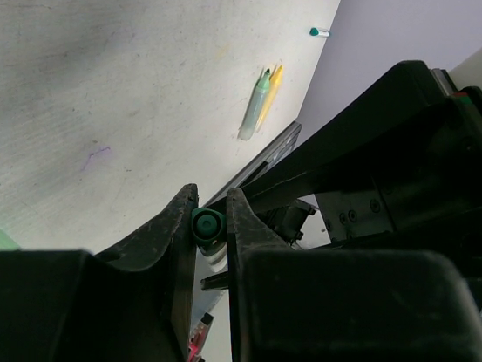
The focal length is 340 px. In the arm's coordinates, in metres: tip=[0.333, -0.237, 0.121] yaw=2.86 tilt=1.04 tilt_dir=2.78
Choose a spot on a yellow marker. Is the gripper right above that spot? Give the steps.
Yellow marker: pixel (276, 78)
Going straight down, the gripper lands at: (46, 105)
Offset right in the picture ≈ 0.290 m
Offset up in the picture ≈ -0.198 m (as if seen from straight overhead; perspective puts the point's pixel above the landing spot)
Picture right, in the arm's axes = (cos(yaw), sin(yaw)) = (cos(2.86), sin(2.86)) = (-0.961, 0.278)
Picture up, in the arm's axes = (-sin(yaw), cos(yaw)) = (-0.278, -0.961)
Move = offset right × picture right + offset up × picture up = 0.290 × (-0.961, 0.278) + (-0.198) × (-0.278, -0.961) = (-0.224, 0.271) m
Goal = tip + move = (0.333, -0.237) + (-0.224, 0.271) = (0.109, 0.034) m
Distance to move = √((-0.224)² + 0.271²) = 0.352 m
Lined up (within 0.02 m)? 0.352 ≥ 0.02, so no
